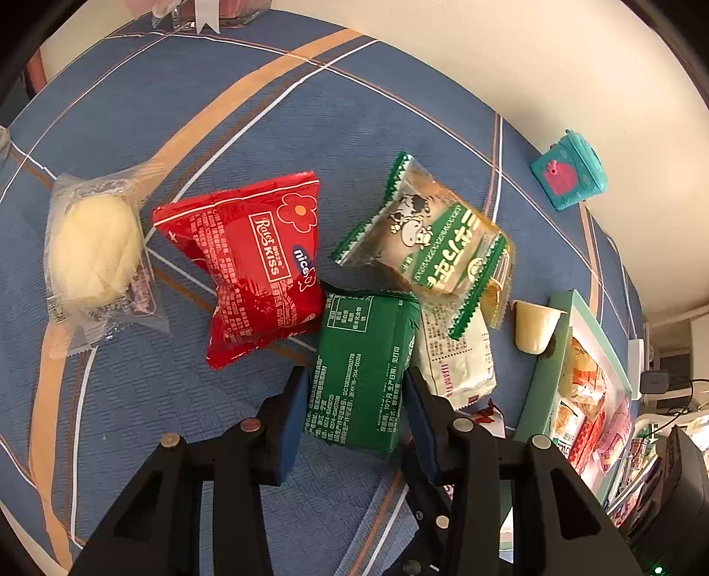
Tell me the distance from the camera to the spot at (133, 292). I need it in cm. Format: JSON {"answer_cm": 10.5}
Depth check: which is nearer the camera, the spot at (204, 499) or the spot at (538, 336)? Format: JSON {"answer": "spot at (204, 499)"}
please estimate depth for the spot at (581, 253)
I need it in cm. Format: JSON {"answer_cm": 25.4}
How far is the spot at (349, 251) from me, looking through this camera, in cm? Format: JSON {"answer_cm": 12.1}
